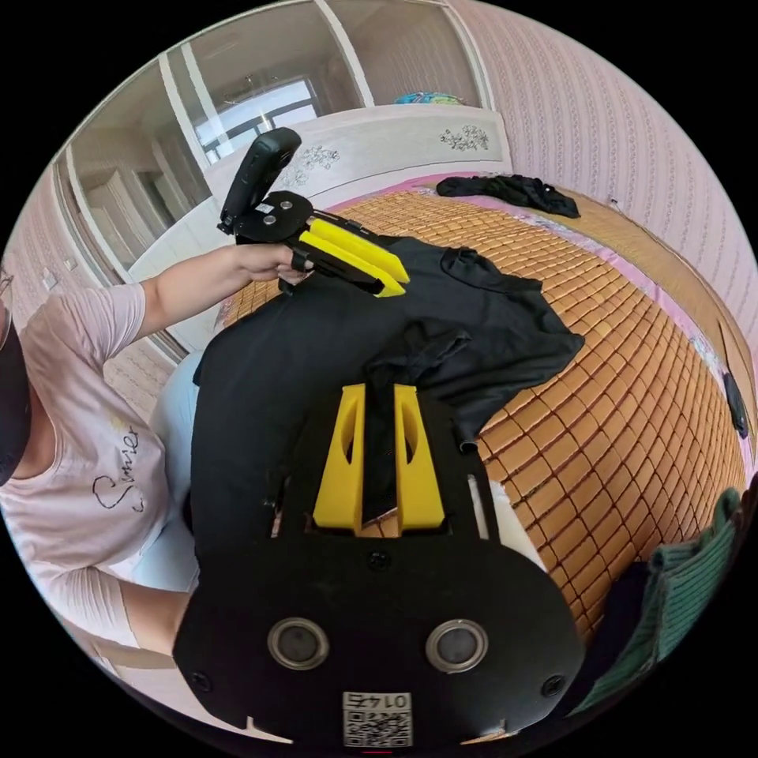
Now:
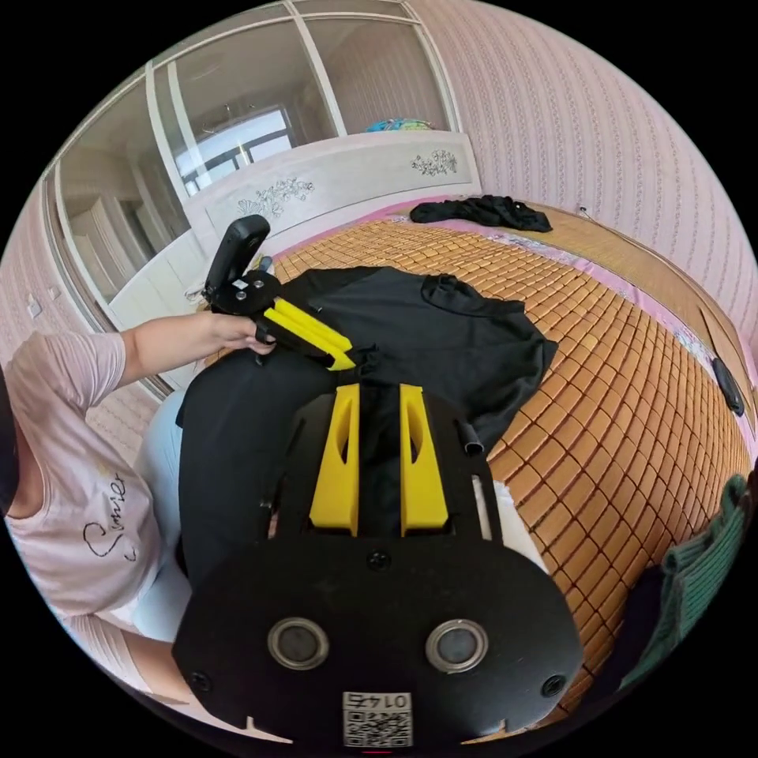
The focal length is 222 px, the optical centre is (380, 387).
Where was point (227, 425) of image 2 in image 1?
[244, 380]
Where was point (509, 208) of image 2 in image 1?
[538, 190]
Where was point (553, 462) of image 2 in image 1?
[551, 437]
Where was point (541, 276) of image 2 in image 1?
[563, 260]
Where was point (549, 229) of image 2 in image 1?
[577, 215]
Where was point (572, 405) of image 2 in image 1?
[577, 385]
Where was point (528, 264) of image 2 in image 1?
[552, 246]
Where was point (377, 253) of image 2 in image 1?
[400, 224]
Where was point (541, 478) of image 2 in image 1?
[538, 451]
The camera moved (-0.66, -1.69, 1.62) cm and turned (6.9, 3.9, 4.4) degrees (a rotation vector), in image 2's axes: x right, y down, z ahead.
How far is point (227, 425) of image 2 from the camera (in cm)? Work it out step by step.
Match in image 1: (244, 380)
Lens distortion: too large to triangulate
Depth: about 36.4 cm
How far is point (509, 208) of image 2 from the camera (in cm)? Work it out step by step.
Match in image 1: (538, 190)
Lens distortion: too large to triangulate
Depth: about 71.8 cm
